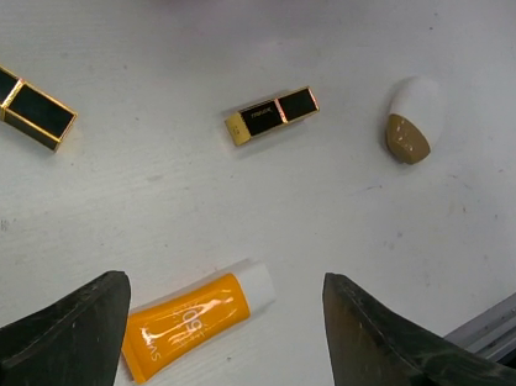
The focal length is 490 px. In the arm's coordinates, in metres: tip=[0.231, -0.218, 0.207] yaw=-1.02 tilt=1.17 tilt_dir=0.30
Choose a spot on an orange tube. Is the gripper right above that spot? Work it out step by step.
Orange tube: pixel (167, 329)
Going straight down, the gripper lands at: (86, 310)
Error right in the image ≈ 0.049 m
Error up in the image ≈ -0.012 m
Image right, in the arm's axes = (cos(yaw), sin(yaw)) = (cos(-1.02), sin(-1.02)) = (0.523, -0.852)
Image up, in the arm's axes = (-sin(yaw), cos(yaw)) = (0.852, 0.523)
Move = error right × image right + error up × image up = 0.049 × (0.523, -0.852) + (-0.012) × (0.852, 0.523) = (0.015, -0.048) m
New position = tip + move = (0.231, -0.218) + (0.015, -0.048) = (0.246, -0.266) m
Distance to move = √(0.015² + (-0.048)²) = 0.050 m
Lined up (within 0.02 m)? 0.050 ≥ 0.02, so no
